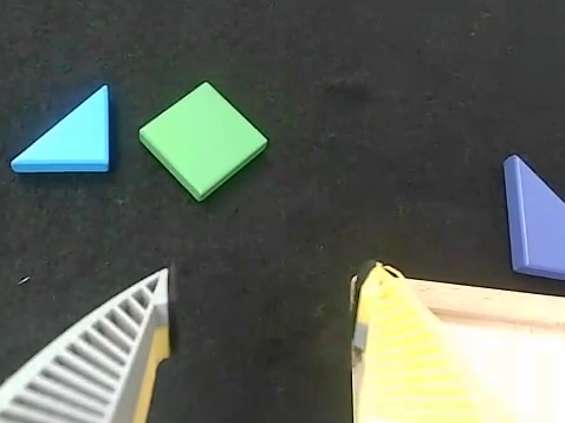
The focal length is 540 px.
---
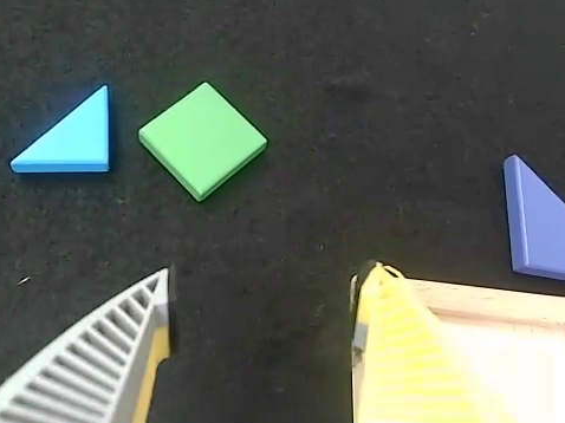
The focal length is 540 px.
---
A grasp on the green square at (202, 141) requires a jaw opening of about 0.035 meters.
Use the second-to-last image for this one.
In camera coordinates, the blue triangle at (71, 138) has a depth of 0.195 meters.
